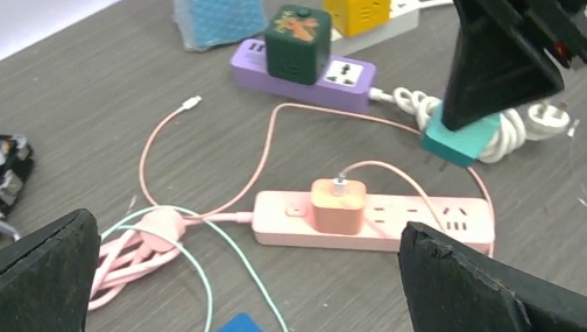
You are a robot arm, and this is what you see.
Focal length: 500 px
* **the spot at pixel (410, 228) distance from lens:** 14.6 cm
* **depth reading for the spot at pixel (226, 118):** 55.7 cm
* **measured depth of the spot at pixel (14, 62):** 64.2 cm
